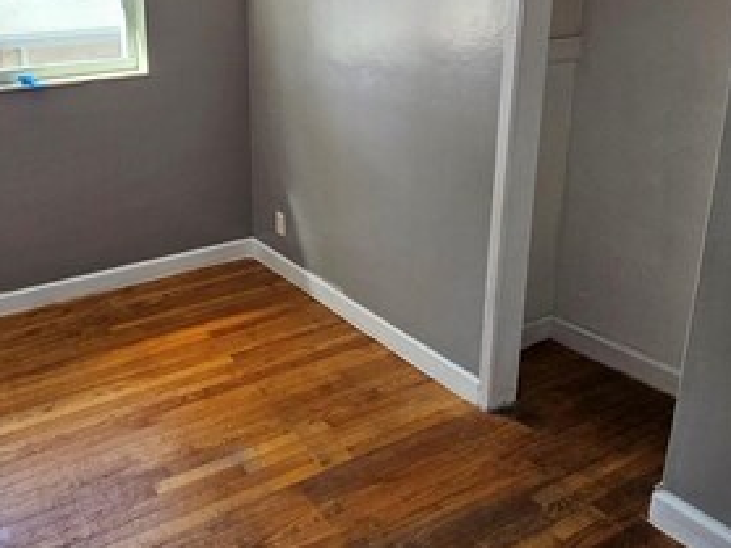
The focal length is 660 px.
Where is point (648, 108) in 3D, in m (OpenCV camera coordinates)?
(0.97, -0.62, 2.63)

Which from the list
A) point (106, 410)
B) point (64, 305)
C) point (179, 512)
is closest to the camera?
point (179, 512)

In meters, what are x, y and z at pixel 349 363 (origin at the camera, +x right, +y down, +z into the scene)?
(-0.10, 0.34, 2.89)

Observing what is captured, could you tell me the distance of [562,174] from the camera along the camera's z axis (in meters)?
2.93

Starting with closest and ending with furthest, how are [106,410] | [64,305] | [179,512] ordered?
[179,512] → [106,410] → [64,305]

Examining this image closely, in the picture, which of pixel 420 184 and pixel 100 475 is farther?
pixel 420 184

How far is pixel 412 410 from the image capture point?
2642 millimetres

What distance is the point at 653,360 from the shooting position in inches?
115

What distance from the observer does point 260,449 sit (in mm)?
2361

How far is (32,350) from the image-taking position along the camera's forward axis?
2735mm

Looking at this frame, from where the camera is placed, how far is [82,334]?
2.89 metres

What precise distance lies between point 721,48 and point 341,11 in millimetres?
1298

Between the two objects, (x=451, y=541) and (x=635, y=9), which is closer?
(x=451, y=541)

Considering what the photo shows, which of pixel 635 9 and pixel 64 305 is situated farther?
pixel 64 305

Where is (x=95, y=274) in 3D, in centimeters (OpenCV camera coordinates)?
(-138, 1, 320)

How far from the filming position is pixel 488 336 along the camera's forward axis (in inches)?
102

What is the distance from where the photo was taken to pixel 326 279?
10.8 feet

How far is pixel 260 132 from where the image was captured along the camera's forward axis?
3421mm

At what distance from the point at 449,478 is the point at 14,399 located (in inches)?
62.2

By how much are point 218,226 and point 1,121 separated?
132 cm

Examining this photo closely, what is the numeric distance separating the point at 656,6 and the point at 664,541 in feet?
5.51

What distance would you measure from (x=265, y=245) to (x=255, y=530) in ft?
6.08

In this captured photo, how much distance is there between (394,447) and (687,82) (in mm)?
1591
